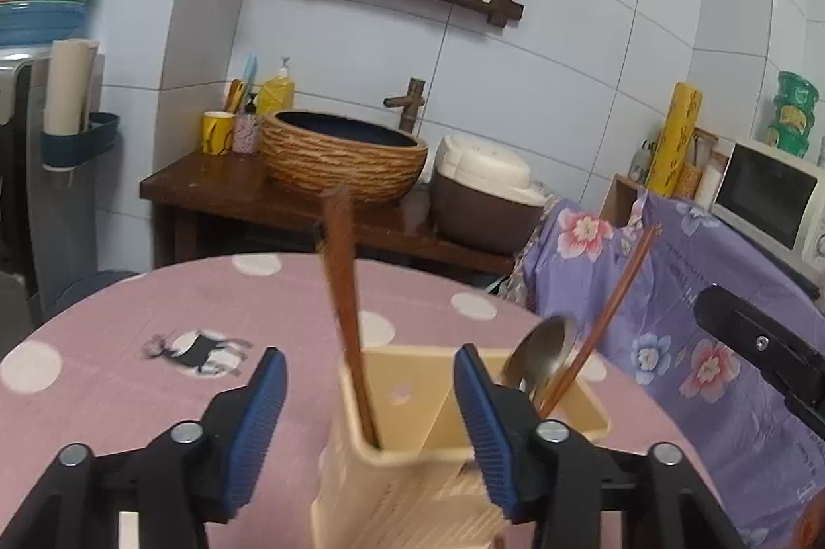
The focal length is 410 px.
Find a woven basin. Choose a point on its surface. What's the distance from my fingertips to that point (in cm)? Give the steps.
Where the fingertips would meet: at (369, 356), depth ≈ 13.1 cm
Woven basin: at (312, 151), depth ≈ 74.7 cm
Forward = object depth − fingertip depth = 74.7 − 13.1 = 61.6 cm
Right of the fingertips ≈ -11.0 cm
Down from the fingertips ≈ -22.2 cm
Distance = √(forward² + right² + down²) = √(61.6² + (-11.0)² + (-22.2)²) = 66.4 cm
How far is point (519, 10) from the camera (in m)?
0.944
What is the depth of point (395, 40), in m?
1.030
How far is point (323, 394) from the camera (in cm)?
36.4
